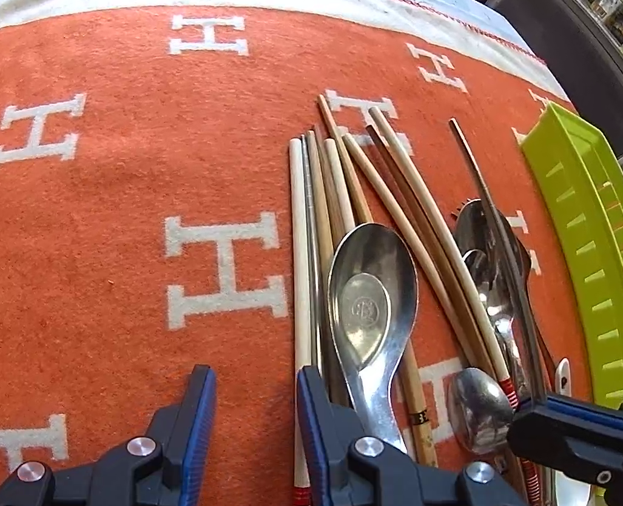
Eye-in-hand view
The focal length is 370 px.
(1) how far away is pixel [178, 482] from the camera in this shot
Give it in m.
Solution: Approx. 0.064 m
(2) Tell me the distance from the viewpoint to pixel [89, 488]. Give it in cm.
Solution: Approx. 5.4 cm
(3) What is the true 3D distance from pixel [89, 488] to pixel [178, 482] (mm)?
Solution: Approx. 19 mm
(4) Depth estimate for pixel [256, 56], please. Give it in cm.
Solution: Approx. 19.6 cm
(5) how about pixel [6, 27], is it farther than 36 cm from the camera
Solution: No
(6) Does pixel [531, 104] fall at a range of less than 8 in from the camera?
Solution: No
